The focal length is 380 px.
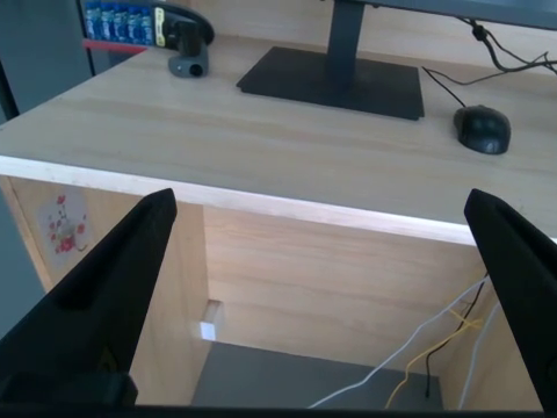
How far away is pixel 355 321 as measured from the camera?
0.979 meters

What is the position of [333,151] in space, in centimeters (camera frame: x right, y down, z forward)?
(5.0, -5.1, 33.0)

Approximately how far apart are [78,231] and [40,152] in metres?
0.146

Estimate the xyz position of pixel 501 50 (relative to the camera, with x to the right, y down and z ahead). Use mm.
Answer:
(376, -266, 608)

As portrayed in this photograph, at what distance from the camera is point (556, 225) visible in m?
0.269

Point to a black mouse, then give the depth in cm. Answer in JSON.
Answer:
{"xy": [485, 128], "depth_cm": 36.0}

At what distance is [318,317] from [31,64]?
8.338 ft

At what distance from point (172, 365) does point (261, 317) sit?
0.297 metres

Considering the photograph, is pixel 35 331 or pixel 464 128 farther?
pixel 464 128

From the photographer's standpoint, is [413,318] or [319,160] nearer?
[319,160]

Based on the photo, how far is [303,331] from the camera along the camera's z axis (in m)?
1.036

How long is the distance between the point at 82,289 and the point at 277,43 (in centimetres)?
59.6

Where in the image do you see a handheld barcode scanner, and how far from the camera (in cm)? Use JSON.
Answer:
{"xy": [190, 47], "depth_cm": 47.6}

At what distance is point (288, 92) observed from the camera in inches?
16.82

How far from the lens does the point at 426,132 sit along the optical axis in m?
0.380

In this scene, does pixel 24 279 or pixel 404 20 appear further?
pixel 24 279

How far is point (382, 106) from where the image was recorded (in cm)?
41.8

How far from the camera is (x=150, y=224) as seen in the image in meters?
0.111

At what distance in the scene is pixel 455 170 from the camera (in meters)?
0.324
